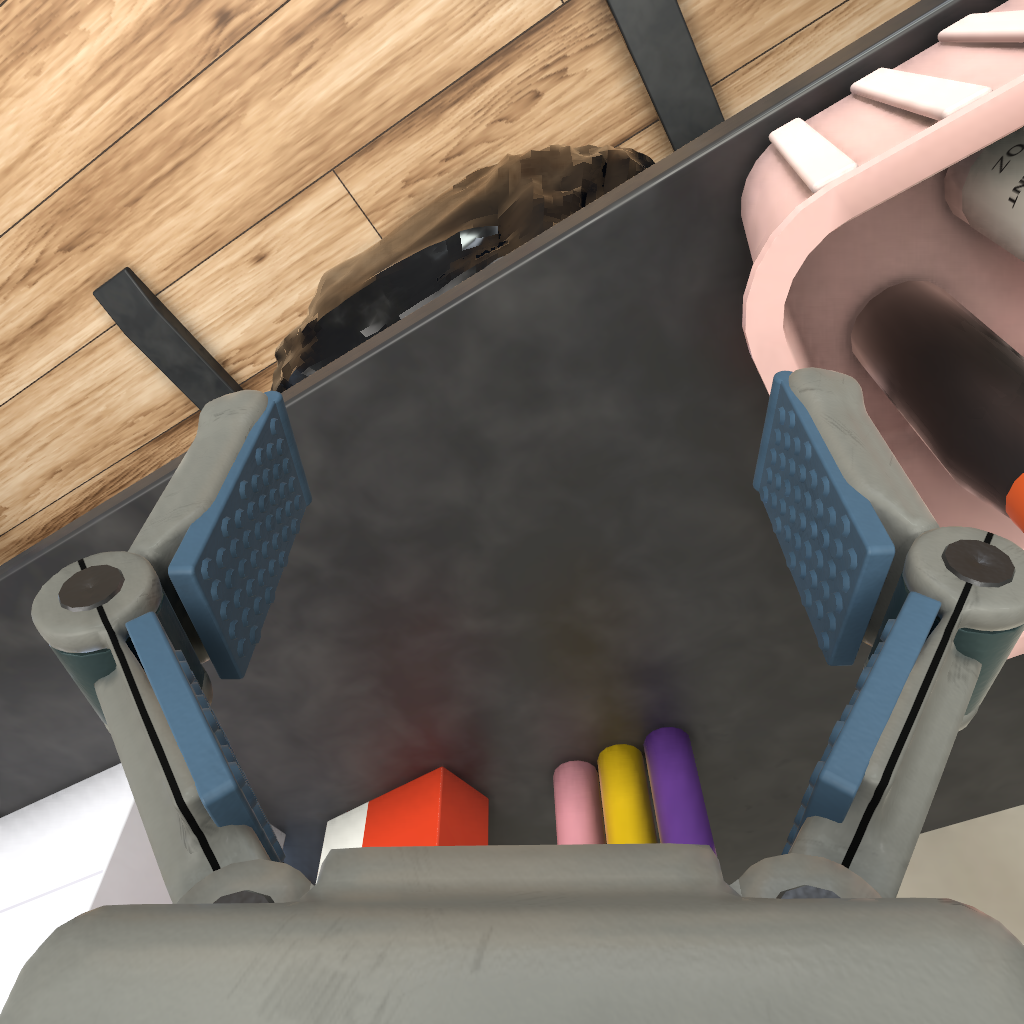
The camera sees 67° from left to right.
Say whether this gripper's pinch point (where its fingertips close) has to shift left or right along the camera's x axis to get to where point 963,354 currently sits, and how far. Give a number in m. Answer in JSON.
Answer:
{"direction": "right", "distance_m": 0.177}

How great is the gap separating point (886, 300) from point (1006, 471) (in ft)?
0.40

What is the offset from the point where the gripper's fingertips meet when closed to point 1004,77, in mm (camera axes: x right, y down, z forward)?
(146, -121, 97)

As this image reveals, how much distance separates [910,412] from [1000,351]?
39mm

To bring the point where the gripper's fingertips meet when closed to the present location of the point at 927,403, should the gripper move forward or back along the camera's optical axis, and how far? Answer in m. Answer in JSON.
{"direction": "forward", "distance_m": 0.175}

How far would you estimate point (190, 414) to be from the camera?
1.43 metres

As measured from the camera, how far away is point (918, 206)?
34.7 cm

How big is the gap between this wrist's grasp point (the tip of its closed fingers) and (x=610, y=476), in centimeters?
31.0

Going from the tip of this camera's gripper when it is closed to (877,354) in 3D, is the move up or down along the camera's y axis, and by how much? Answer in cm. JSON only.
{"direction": "up", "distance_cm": 6.2}

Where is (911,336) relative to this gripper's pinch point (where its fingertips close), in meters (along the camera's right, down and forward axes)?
(0.170, -0.066, 0.197)

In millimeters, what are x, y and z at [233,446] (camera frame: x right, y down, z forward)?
(-43, -10, 120)

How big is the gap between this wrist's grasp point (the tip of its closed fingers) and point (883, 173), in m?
0.15

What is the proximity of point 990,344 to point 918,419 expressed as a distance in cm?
3.9

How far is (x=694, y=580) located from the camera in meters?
0.49

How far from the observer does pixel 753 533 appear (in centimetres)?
46.9

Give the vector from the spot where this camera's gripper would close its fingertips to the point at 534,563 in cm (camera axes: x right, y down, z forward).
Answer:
(1.1, 4.2, 34.5)

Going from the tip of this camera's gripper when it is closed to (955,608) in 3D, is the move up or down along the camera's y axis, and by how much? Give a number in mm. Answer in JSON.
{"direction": "down", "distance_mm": 21}

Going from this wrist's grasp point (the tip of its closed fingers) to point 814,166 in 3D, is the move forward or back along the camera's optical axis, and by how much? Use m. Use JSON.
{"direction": "forward", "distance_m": 0.112}

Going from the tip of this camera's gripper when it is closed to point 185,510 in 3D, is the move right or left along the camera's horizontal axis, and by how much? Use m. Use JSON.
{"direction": "left", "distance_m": 0.049}

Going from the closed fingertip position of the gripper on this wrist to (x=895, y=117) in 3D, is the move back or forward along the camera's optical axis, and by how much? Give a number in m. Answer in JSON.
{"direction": "forward", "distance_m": 0.124}
